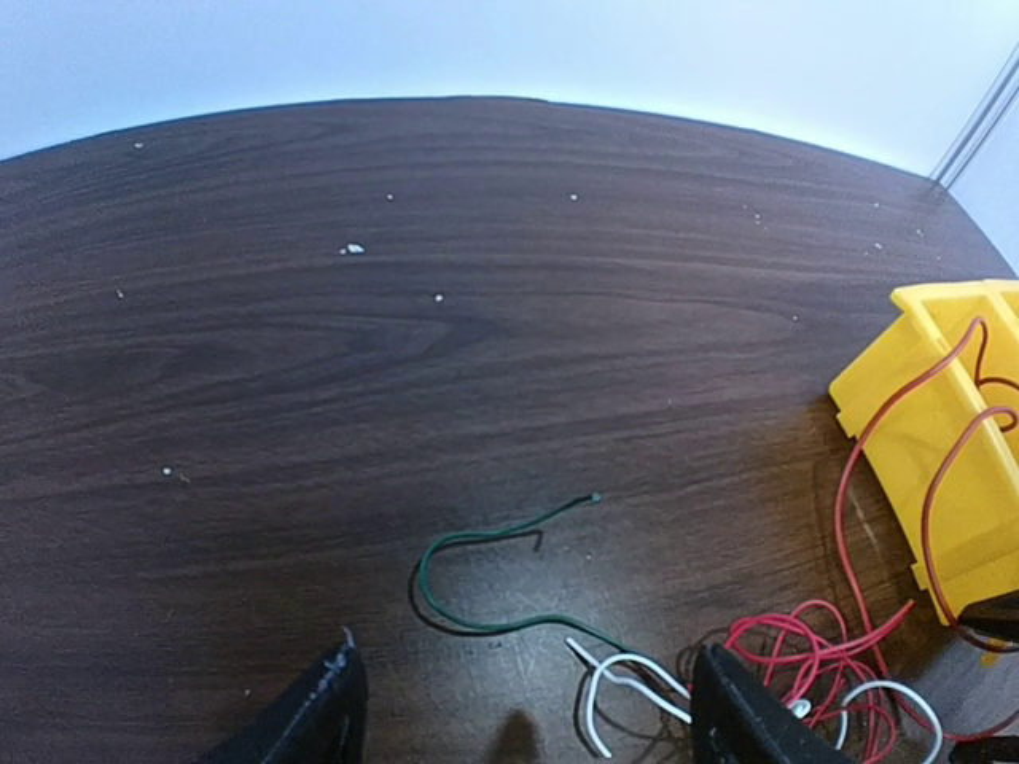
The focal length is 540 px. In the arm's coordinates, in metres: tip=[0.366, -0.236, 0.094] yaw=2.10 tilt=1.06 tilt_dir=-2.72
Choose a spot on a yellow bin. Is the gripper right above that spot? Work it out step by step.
Yellow bin: pixel (975, 518)
Going straight down, the gripper lands at: (482, 699)
Gap right in the picture: about 0.208 m
Gap up in the picture: about 0.050 m
Picture right, in the arm's axes = (cos(yaw), sin(yaw)) = (cos(2.10), sin(2.10)) = (-0.505, 0.863)
Picture up, in the arm's axes = (-sin(yaw), cos(yaw)) = (-0.863, -0.505)
Move = gap right * picture right + gap up * picture up = 0.208 * (-0.505, 0.863) + 0.050 * (-0.863, -0.505) = (-0.148, 0.154) m
Goal = tip + move = (0.366, -0.236) + (-0.148, 0.154) = (0.218, -0.082) m
Distance to move = sqrt((-0.148)^2 + 0.154^2) = 0.214 m
Lined up (within 0.02 m)? 0.214 >= 0.02, so no
